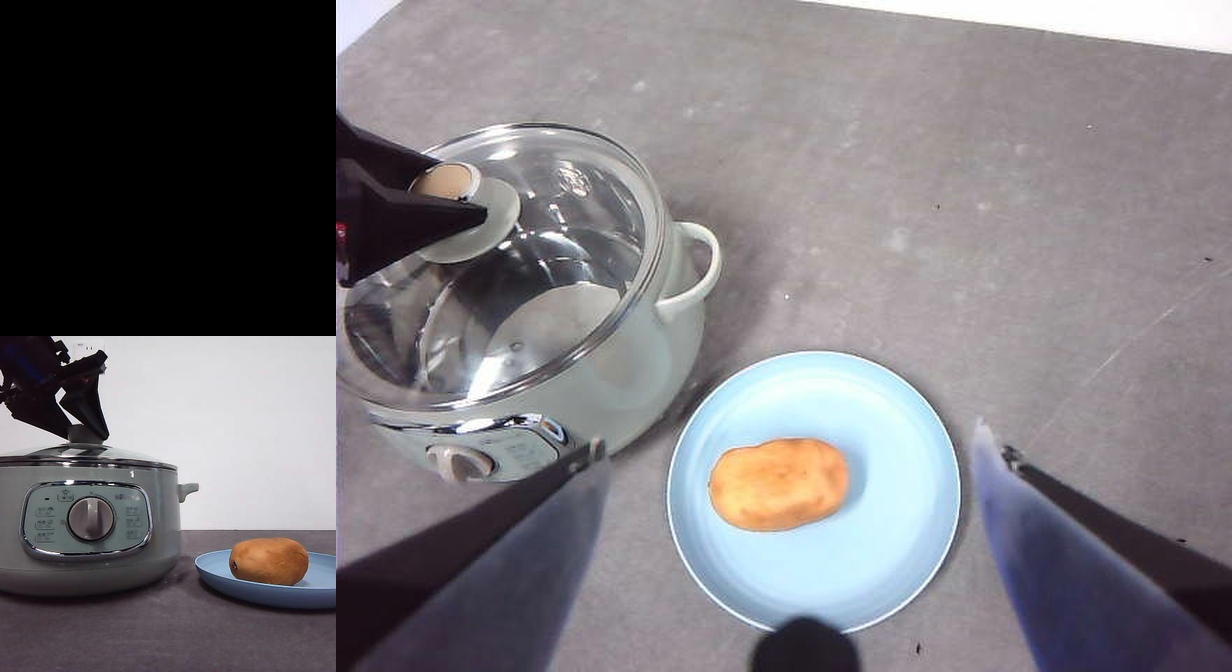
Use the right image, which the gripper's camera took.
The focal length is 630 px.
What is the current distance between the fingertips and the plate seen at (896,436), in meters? Around 0.341 m, I'd say.
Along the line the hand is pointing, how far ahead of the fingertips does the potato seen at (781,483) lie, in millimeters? That'd be 223 mm.
